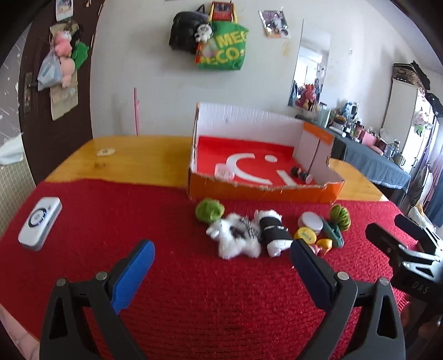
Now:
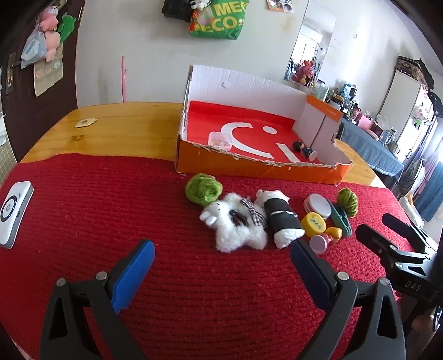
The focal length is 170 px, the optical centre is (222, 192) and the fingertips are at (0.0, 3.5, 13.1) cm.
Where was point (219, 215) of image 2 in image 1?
[221, 229]
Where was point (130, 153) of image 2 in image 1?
[149, 181]
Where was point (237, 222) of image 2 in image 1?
[236, 235]
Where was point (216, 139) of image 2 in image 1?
[221, 170]
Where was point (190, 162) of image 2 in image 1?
[199, 190]
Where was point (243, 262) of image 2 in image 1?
[240, 267]
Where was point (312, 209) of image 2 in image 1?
[304, 224]
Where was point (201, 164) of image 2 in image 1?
[207, 191]
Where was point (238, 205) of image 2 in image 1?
[237, 222]
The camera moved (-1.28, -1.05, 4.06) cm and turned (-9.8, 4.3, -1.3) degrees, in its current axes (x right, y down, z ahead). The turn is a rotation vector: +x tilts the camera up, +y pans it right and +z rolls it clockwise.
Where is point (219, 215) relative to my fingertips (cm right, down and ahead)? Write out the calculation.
Match in image 1: (221, 229)
Lens distortion: too large to triangulate
Depth by eye ≈ 14.3 cm
Right of the camera = (x − centre x) × depth ÷ focal length = (219 − 222) × 14.3 ÷ 170 = -0.3 cm
Down from the camera = (y − centre y) × depth ÷ focal length = (215 − 192) × 14.3 ÷ 170 = 1.9 cm
Offset = (right, down, depth) − fingertips = (-0.3, 1.9, 14.3) − (0.0, 3.5, 13.1) = (-0.3, -1.6, 1.2) cm
Would the fingertips close on that exact spot? no
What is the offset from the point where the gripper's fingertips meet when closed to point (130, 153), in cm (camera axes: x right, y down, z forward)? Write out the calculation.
Match in image 1: (149, 181)
Lens distortion: too large to triangulate
Depth by eye ≈ 21.0 cm
Right of the camera ≈ -12.8 cm
Down from the camera ≈ -5.5 cm
Offset = (right, down, depth) − fingertips = (-12.8, -5.5, 21.0) − (0.0, 3.5, 13.1) = (-12.8, -9.0, 7.9) cm
Would the fingertips close on that exact spot? no
